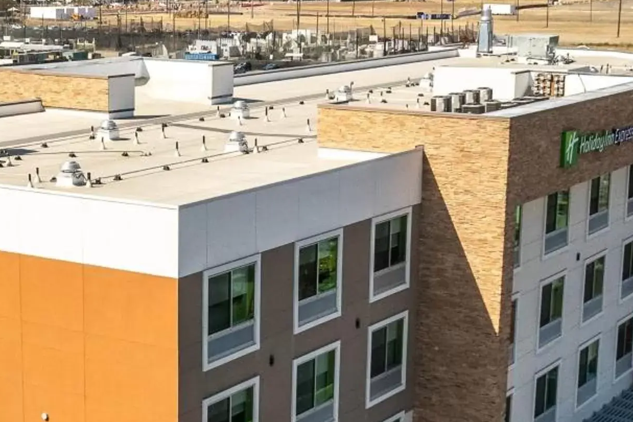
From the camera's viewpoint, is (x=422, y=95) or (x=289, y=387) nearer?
(x=289, y=387)

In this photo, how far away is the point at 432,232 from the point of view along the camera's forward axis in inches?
1344

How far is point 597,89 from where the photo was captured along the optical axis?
143 ft

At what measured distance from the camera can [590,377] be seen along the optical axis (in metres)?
42.2

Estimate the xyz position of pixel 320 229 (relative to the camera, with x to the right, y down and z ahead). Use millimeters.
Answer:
(79, 418, 29813)

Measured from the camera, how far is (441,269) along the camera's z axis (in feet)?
112

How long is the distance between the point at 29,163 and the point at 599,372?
64.1 feet

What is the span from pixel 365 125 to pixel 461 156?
2.57 m

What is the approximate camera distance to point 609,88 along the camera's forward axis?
4291 centimetres

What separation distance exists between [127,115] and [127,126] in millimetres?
3301

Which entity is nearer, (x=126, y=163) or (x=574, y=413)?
(x=126, y=163)

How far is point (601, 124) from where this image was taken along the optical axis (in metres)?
39.5

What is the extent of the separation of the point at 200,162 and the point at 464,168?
21.7 ft

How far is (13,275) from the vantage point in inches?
1076

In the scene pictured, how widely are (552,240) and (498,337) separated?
5.15 metres

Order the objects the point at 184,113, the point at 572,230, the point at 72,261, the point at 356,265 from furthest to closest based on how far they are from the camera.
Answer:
the point at 184,113 > the point at 572,230 > the point at 356,265 > the point at 72,261

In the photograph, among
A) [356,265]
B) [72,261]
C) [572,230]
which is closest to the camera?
[72,261]

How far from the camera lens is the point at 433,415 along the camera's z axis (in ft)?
114

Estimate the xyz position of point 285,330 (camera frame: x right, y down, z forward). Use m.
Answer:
(-0.67, 2.59, 28.96)

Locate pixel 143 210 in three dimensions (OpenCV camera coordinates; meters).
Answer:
(-3.30, -0.01, 25.36)

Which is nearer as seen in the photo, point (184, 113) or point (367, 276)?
point (367, 276)

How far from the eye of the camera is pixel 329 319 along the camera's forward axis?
30.6m

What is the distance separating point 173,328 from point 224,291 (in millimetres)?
1882
